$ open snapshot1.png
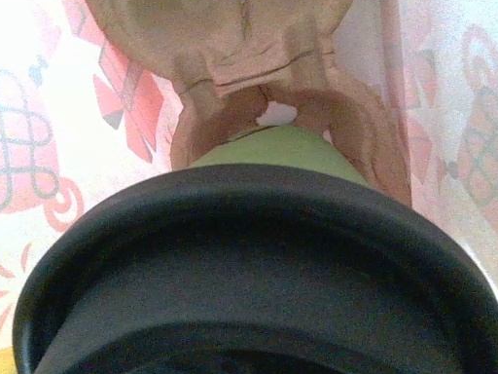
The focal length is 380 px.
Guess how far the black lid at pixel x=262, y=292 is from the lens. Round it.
5 cm
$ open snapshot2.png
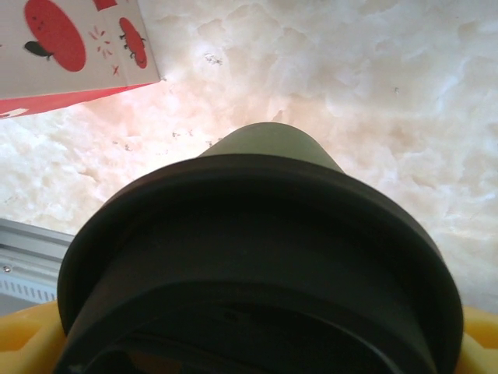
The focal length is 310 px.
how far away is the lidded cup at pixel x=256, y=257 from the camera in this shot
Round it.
5 cm
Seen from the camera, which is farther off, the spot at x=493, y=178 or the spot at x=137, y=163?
the spot at x=137, y=163
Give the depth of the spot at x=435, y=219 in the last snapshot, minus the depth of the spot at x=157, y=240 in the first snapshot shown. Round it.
20 cm
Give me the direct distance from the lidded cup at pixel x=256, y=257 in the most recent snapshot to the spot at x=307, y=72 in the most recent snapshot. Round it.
23 cm
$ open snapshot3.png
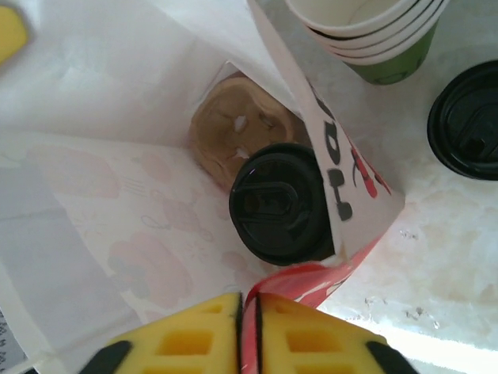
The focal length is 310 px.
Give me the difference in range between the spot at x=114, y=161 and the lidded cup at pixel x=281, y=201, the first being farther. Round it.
3 cm
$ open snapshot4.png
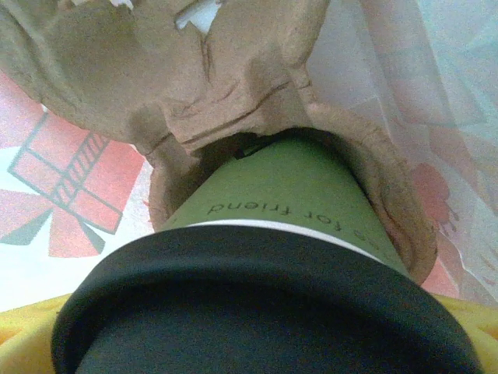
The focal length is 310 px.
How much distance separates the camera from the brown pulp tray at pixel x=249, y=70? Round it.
11 cm
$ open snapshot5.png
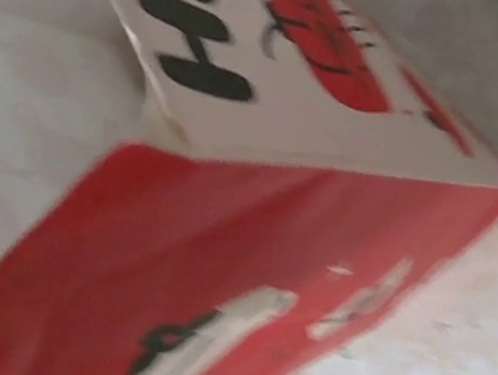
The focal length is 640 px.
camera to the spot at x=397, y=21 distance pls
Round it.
32 cm
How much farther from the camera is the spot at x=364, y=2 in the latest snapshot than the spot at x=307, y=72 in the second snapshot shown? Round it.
8 cm
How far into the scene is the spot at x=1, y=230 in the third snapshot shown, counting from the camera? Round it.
15 cm
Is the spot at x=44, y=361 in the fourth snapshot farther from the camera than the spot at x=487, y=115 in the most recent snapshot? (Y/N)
N
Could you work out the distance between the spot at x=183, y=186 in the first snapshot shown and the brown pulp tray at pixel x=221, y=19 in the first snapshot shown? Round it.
15 cm
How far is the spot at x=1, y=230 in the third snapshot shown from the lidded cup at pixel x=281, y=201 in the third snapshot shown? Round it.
15 cm
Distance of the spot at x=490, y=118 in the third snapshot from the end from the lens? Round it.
24 cm
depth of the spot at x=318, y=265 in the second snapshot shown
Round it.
5 cm
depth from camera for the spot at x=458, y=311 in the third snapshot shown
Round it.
27 cm
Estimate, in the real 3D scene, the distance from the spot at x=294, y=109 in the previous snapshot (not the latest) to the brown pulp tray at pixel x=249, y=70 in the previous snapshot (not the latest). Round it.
2 cm
